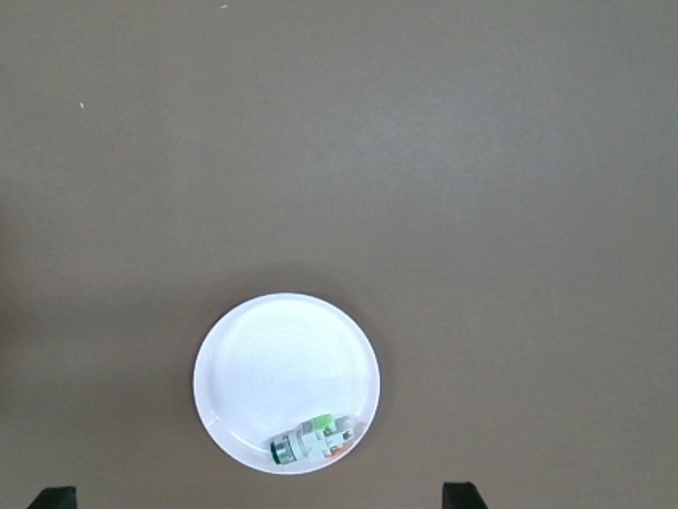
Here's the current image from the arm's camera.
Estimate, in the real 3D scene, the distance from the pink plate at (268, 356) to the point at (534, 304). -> About 27.0 cm.
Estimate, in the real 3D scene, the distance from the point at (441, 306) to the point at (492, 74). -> About 22.9 cm.
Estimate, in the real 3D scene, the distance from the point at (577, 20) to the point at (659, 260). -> About 24.7 cm.
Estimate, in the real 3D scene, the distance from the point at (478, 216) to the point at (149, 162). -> About 32.5 cm.
